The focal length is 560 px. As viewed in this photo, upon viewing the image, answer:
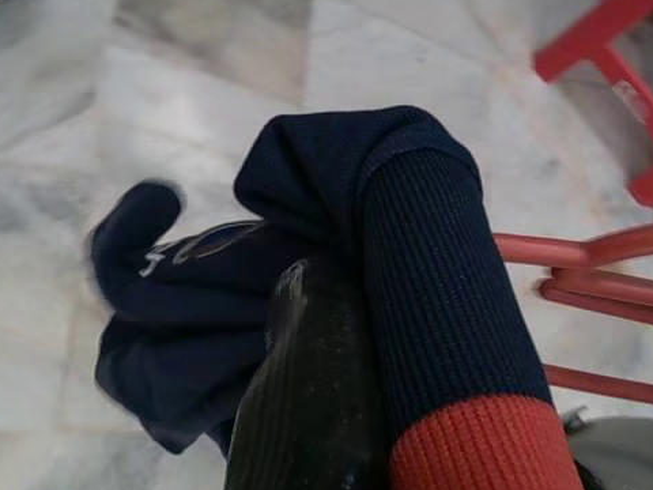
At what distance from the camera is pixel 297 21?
2.931 feet

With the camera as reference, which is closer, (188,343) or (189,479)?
(188,343)

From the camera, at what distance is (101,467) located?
683mm

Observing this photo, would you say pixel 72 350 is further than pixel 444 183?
Yes

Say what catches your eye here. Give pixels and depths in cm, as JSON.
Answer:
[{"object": "cloth", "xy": [427, 313], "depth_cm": 6.3}]

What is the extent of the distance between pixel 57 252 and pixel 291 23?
1.657 feet

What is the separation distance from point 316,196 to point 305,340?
30mm

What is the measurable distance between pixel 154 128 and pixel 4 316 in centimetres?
32.7

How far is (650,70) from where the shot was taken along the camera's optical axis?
1.034m

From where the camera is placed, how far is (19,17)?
0.824 m

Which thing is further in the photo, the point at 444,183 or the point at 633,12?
the point at 633,12

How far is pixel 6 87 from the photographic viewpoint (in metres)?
0.789

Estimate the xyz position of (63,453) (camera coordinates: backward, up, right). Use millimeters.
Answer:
(-677, -260, -327)

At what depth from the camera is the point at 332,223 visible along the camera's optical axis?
0.087m

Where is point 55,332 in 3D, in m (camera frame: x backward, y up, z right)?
(-0.705, -0.113, -0.351)

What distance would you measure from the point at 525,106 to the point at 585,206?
201 mm

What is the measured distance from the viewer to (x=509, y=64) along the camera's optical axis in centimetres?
97.2

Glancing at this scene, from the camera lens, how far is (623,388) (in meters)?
0.239
